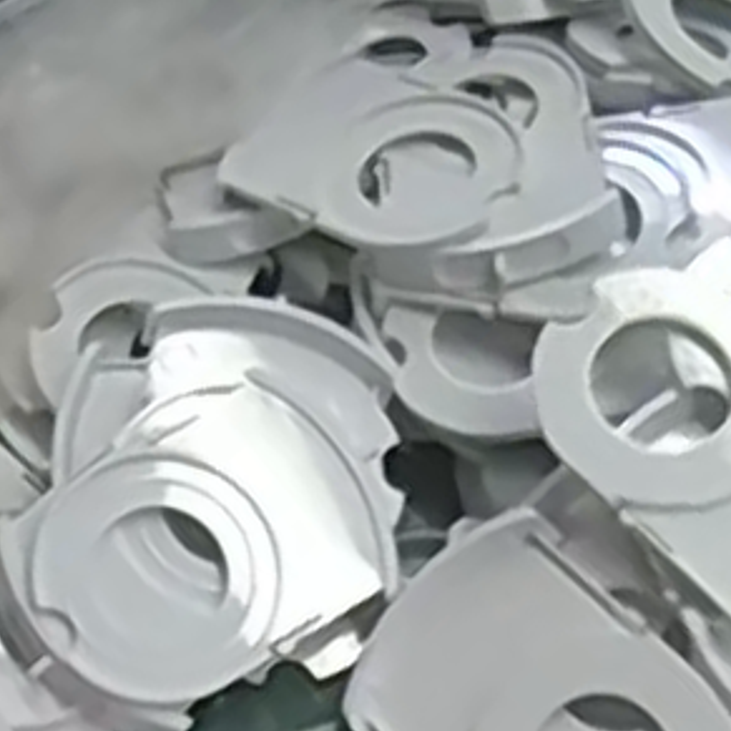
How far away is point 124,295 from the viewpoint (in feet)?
1.329

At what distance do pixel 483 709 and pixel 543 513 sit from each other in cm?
4.5

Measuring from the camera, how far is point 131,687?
1.118ft

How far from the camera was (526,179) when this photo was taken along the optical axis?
392 mm

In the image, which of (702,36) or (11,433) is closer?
(11,433)

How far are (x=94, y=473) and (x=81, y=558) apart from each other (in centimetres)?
1.9

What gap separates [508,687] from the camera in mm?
348

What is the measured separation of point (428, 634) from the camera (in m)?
0.356

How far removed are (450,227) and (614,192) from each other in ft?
0.128

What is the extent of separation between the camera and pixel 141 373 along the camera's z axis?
378 millimetres

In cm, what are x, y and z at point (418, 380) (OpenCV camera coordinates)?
(1.2, 0.3, 38.5)

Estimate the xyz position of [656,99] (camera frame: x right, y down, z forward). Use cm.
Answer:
(7.3, -6.7, 40.4)

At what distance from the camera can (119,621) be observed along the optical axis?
0.344m

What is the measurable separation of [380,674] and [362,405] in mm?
61

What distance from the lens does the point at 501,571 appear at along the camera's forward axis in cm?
35.6

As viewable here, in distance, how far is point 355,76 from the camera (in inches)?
16.74

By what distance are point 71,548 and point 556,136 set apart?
156mm

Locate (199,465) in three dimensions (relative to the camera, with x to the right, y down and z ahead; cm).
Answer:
(-3.7, 2.2, 36.2)

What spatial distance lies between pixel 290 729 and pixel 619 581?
3.02 inches
